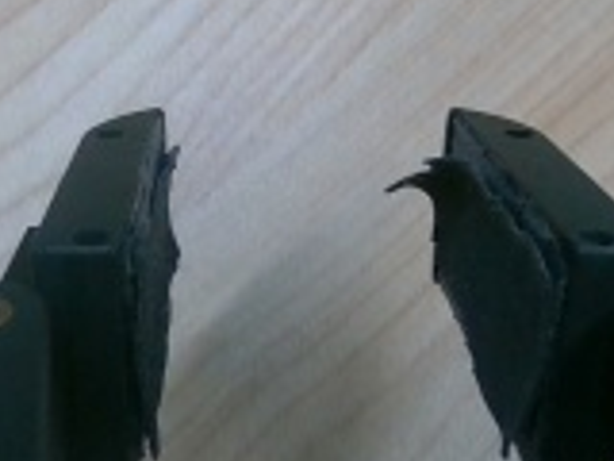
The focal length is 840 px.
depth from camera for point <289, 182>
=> The distance from the camera to point <289, 182> is 0.133 m.
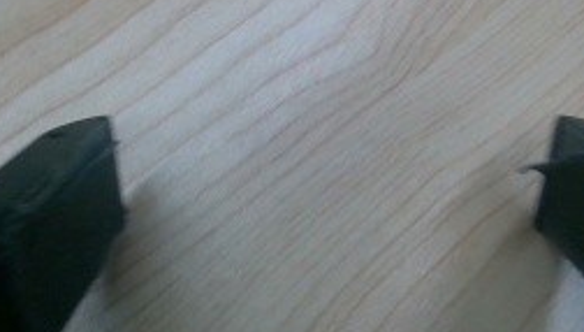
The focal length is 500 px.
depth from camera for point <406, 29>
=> The distance from the camera to point <406, 29> is 0.117 m.
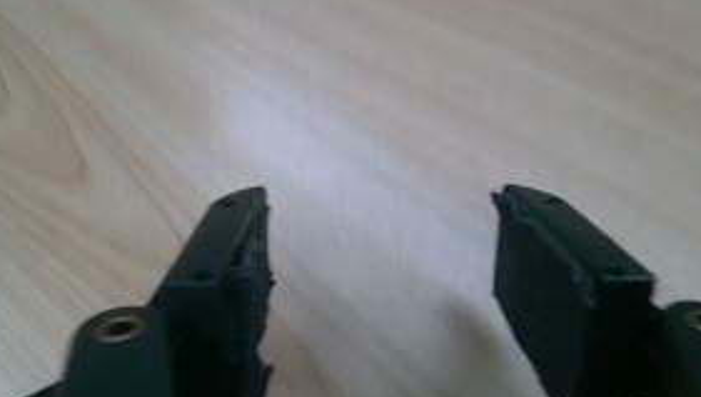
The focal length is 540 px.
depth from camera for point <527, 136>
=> The distance from the camera to point <527, 136> is 0.145 m.
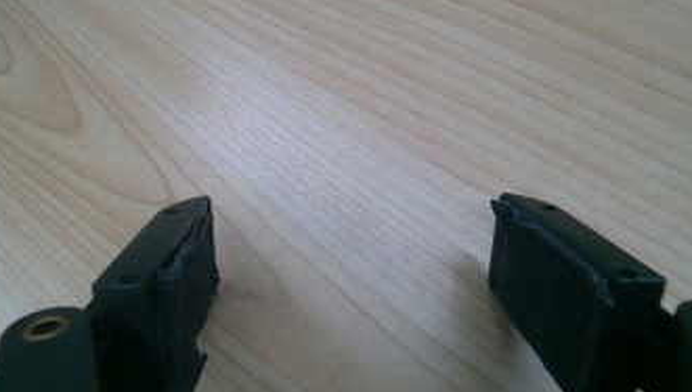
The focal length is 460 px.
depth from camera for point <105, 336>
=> The distance from the camera to point <105, 336> is 0.060 m.
